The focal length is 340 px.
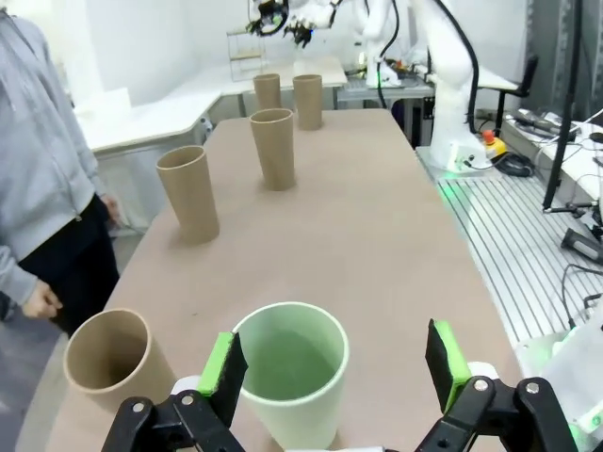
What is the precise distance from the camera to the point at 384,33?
191.6 cm

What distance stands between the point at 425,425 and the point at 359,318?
0.169m

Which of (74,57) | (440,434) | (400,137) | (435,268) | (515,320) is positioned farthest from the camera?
(74,57)

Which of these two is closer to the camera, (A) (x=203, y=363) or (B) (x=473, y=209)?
(A) (x=203, y=363)

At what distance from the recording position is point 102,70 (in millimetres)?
1667

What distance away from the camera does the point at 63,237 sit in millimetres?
656

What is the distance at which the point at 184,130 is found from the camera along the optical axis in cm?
121.7

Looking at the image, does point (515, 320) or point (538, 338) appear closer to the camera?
point (538, 338)

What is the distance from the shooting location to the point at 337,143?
910 millimetres

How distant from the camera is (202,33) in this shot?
10.348 feet

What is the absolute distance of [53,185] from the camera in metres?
0.600

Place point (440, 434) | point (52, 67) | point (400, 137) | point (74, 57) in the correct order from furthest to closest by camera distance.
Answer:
point (74, 57)
point (400, 137)
point (52, 67)
point (440, 434)

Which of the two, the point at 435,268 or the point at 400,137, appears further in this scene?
the point at 400,137

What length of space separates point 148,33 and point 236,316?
8.703ft

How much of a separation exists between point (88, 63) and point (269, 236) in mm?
1903

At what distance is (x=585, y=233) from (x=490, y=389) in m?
0.959

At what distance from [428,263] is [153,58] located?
2677mm

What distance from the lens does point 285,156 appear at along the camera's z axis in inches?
26.85

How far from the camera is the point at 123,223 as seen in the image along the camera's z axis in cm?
228.8

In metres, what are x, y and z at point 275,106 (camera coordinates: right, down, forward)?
(-0.089, -0.409, 1.054)

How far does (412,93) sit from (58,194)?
6.627ft

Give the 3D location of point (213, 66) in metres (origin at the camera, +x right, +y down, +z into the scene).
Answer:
(-0.993, -1.846, 3.385)

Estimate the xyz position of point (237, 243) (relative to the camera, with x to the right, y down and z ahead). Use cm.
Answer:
(-11.4, 1.8, 59.2)
